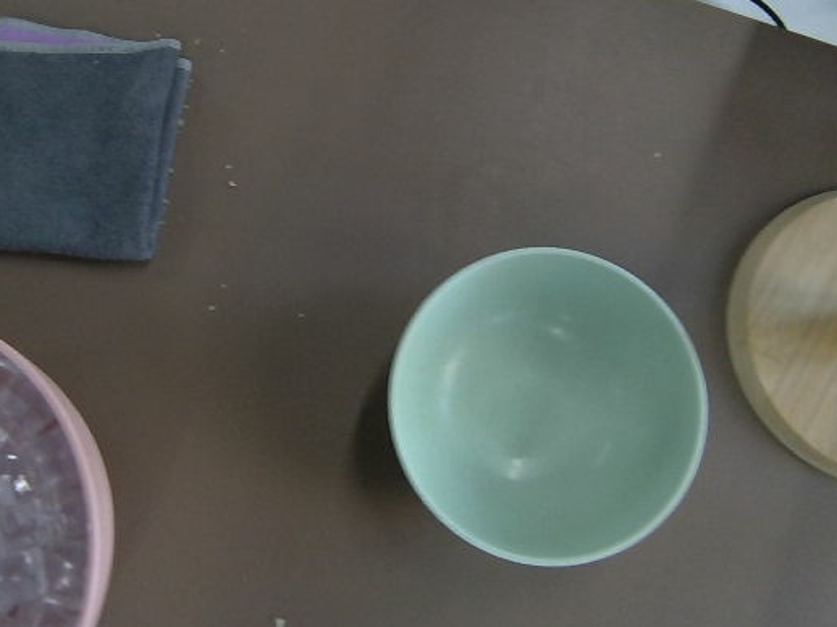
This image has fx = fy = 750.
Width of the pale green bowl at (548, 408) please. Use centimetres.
It's about 13.4 centimetres across.

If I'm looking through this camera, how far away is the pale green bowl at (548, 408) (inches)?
Estimated at 14.4 inches.

